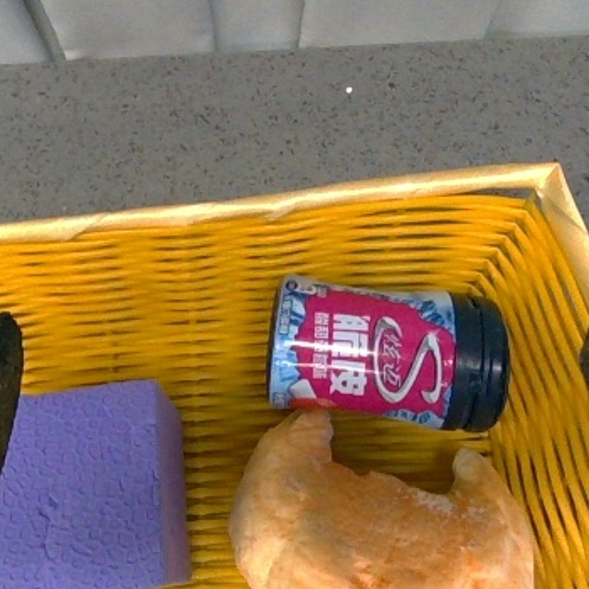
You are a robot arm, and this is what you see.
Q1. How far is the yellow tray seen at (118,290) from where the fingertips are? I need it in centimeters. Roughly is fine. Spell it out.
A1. seventeen centimetres

